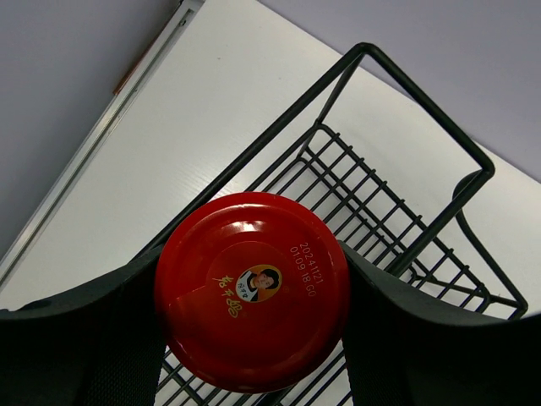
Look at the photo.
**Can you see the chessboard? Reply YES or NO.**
NO

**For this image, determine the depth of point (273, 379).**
roughly 4.0 inches

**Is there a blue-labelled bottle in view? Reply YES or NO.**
NO

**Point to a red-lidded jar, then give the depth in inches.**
(252, 290), 4.1 inches

